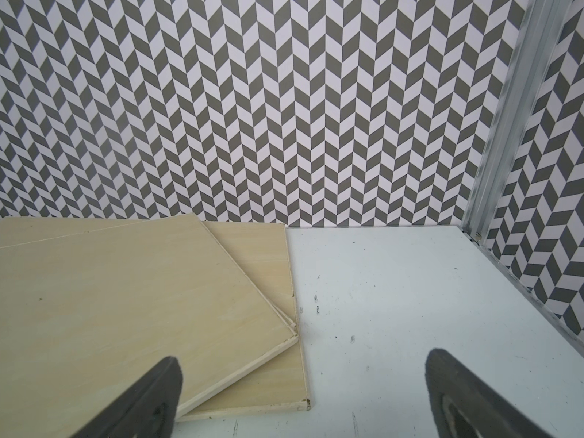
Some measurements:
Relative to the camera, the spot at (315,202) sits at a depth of 19.9 inches.
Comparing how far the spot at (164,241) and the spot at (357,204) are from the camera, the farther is the spot at (357,204).
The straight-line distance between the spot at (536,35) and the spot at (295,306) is 19.3 inches.
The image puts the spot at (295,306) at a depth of 11.6 inches.
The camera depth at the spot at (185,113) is 16.6 inches.
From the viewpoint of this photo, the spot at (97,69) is 15.2 inches away.
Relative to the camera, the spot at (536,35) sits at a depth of 14.8 inches.
